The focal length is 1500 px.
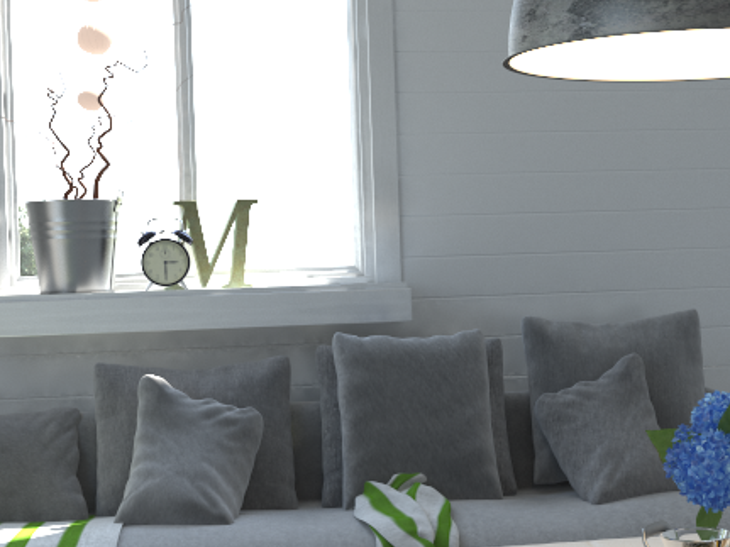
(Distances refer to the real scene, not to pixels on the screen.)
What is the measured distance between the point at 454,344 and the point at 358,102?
107cm

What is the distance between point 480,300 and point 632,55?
2.92 m

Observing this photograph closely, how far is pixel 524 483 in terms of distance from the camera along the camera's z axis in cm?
502

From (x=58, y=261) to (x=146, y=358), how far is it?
491mm

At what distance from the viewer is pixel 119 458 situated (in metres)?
4.82

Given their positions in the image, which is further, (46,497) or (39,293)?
(39,293)

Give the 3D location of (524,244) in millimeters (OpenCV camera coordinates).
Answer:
(583, -106, 5464)

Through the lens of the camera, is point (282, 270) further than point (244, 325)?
Yes

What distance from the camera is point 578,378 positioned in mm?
4964

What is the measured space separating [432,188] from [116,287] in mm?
1166

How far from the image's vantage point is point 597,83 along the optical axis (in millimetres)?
5488

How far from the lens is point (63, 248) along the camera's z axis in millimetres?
5073

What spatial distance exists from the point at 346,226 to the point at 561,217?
31.0 inches

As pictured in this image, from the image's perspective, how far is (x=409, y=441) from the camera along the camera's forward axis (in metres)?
4.73

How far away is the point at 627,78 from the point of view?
2.57 m

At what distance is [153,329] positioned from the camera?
5.06m

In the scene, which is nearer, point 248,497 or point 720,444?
point 720,444

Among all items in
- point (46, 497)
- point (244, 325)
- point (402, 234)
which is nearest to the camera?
point (46, 497)

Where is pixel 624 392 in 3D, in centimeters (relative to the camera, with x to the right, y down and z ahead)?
(85, 39, 485)

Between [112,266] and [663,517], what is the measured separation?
205 cm

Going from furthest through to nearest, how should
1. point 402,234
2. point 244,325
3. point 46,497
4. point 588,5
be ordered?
point 402,234 → point 244,325 → point 46,497 → point 588,5

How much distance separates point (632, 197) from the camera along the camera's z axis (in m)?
5.50

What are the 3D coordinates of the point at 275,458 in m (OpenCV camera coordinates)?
(-0.28, 0.59, 4.85)
